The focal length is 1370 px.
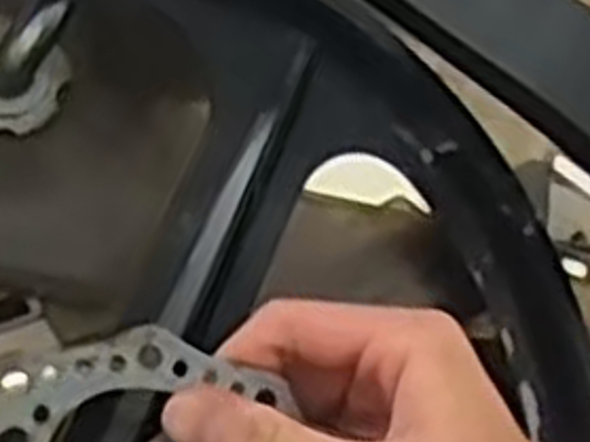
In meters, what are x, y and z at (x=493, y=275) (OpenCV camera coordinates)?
(0.072, 0.020, 0.491)

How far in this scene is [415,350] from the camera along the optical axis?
1.257 feet

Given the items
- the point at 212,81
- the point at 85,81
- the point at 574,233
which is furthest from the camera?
the point at 574,233

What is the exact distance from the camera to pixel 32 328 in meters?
0.48

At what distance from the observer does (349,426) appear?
40.5cm

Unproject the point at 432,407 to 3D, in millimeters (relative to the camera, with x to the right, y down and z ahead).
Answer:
(38, 51, 374)

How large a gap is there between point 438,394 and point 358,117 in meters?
0.13

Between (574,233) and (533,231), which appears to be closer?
(533,231)

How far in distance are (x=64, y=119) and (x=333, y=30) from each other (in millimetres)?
100

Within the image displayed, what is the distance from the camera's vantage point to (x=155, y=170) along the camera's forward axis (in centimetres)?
49.1

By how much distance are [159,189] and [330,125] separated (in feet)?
0.21

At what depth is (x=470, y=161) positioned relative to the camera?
480 mm

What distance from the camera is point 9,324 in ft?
1.57

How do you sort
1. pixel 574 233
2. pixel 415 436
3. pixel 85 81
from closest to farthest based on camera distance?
pixel 415 436 < pixel 85 81 < pixel 574 233

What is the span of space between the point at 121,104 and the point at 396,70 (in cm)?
10.2

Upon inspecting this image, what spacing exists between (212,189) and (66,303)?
3.08 inches

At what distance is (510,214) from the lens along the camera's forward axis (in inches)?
19.15

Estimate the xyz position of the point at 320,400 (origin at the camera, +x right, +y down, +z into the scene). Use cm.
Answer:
(0.8, 5.3, 40.5)

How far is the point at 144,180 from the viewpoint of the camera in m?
0.49

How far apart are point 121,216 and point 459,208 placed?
0.12 meters

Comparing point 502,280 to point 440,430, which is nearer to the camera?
point 440,430

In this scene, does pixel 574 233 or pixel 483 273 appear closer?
pixel 483 273

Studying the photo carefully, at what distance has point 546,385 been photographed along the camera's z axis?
0.50m
